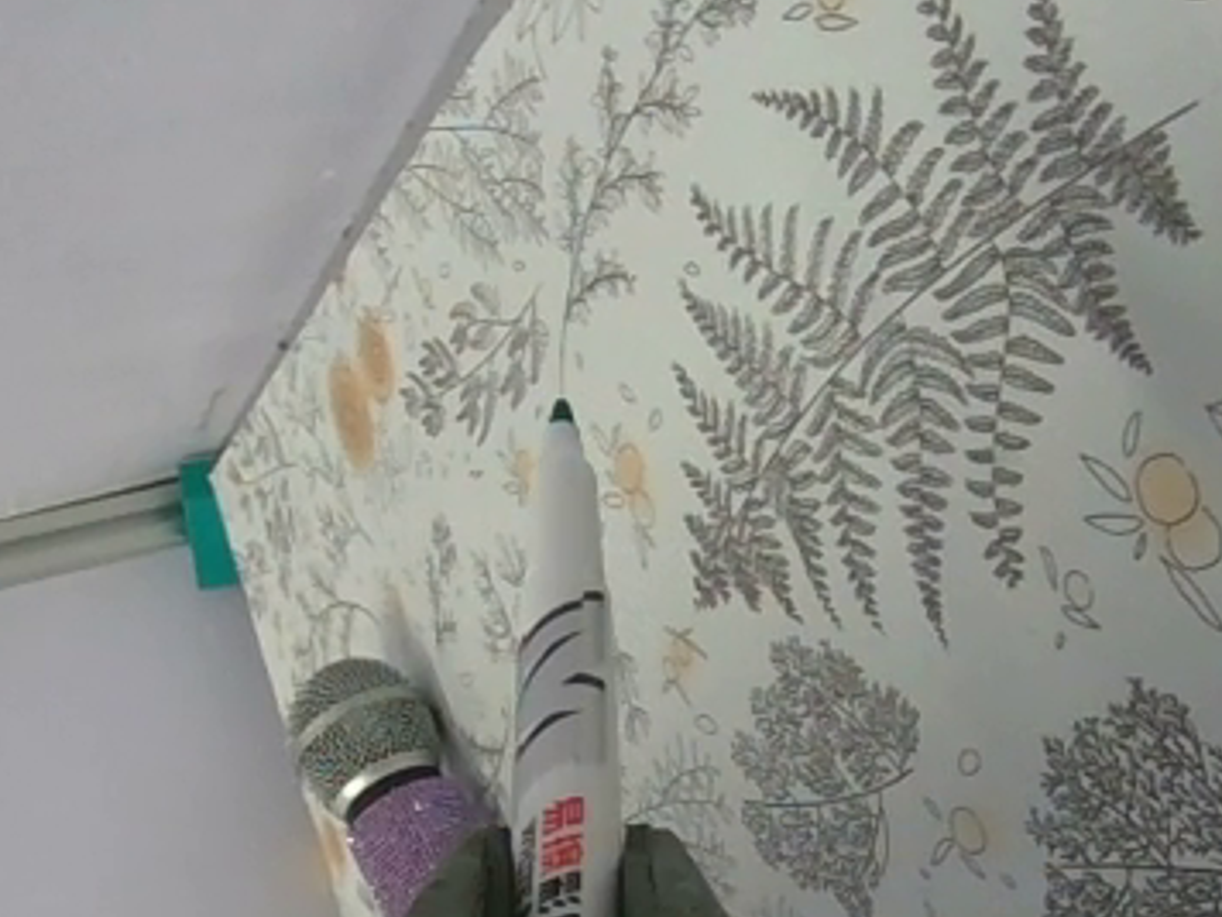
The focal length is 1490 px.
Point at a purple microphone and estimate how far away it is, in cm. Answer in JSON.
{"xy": [369, 743], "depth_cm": 47.9}
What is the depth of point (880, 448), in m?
0.258
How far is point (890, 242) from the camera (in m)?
0.242
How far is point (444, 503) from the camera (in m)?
0.451
